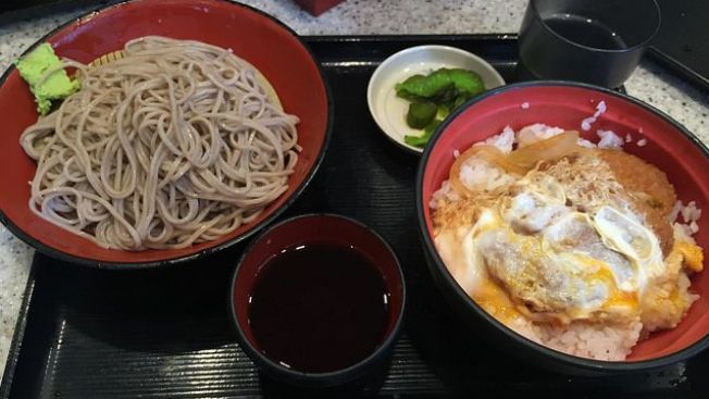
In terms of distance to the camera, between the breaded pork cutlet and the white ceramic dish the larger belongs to the white ceramic dish.
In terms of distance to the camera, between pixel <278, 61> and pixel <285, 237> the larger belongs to pixel <278, 61>.
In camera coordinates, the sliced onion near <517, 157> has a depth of 46.3cm.
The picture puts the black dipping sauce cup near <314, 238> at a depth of 45.3cm.
